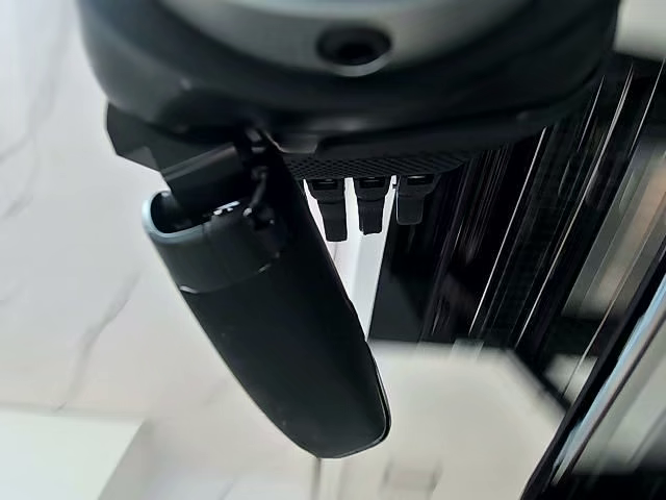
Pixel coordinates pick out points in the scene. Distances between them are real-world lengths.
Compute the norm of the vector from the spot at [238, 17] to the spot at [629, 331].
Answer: about 27cm
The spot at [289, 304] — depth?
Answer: about 7cm
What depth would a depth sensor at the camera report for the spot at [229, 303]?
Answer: about 6cm
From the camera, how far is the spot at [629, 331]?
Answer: about 20cm
